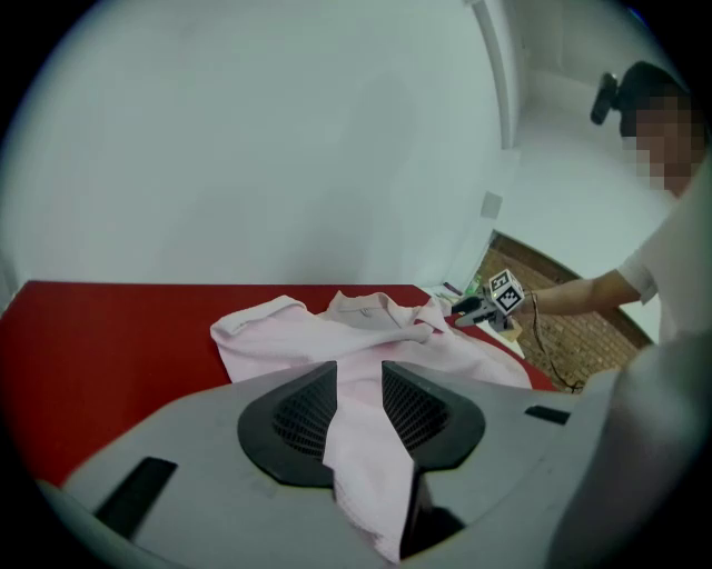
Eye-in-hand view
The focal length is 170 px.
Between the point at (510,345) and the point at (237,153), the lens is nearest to the point at (237,153).
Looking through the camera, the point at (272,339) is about 17.7 cm away.
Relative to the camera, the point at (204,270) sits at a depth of 21.5 cm.
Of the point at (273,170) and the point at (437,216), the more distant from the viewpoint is the point at (437,216).
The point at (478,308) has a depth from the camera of 39.9 cm.
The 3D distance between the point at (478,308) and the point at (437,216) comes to 46.8 cm.
